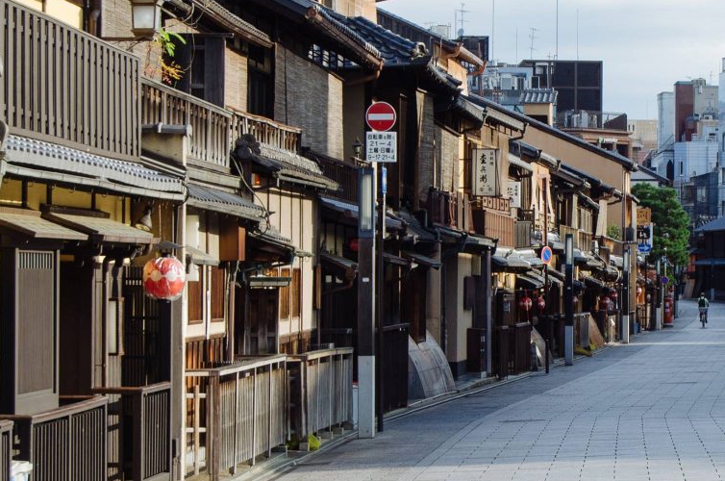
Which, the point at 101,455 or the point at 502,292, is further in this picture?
the point at 502,292

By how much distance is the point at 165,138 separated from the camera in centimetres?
1616

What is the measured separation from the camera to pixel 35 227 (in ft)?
38.5

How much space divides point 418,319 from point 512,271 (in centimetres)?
1129

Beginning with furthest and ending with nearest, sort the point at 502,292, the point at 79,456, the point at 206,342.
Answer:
the point at 502,292 → the point at 206,342 → the point at 79,456

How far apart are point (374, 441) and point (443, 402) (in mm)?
9486

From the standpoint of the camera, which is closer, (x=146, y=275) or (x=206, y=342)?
(x=146, y=275)

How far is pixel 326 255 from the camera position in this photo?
26.8m

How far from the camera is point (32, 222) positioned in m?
12.0

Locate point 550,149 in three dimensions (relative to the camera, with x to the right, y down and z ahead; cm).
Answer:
(1030, -498, 7659)

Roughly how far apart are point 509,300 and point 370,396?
2334 cm

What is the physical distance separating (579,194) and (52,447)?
184 feet

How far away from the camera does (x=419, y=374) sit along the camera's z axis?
3200 centimetres

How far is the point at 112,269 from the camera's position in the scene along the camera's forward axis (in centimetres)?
1545

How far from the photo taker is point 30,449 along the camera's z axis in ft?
36.7

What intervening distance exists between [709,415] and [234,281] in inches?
408

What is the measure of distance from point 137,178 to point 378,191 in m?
15.7

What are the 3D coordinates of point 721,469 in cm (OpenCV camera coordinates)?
(444, 283, 1718)

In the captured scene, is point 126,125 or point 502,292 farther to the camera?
point 502,292

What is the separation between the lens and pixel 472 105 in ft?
128

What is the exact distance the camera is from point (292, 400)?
20.3 metres

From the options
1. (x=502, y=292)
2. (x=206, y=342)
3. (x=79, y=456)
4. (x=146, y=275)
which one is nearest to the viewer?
(x=79, y=456)

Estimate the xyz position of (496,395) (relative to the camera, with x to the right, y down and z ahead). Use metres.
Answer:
(3.23, 3.74, 33.66)
